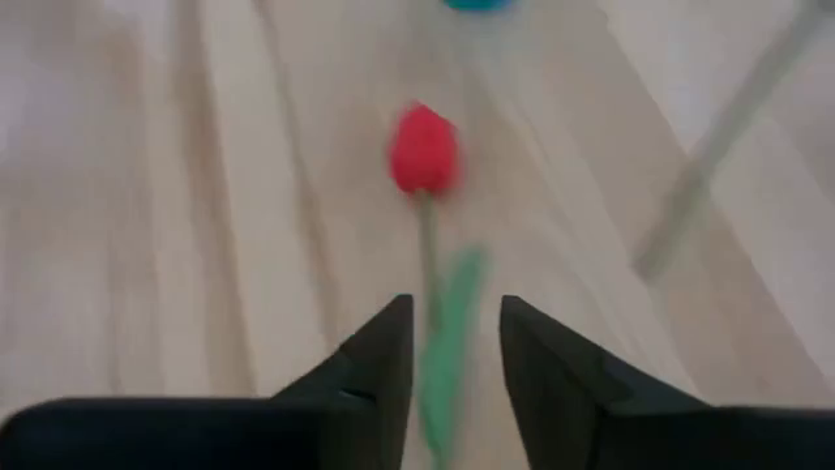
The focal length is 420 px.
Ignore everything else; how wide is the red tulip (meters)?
0.032 meters.
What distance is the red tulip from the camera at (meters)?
0.194 meters.
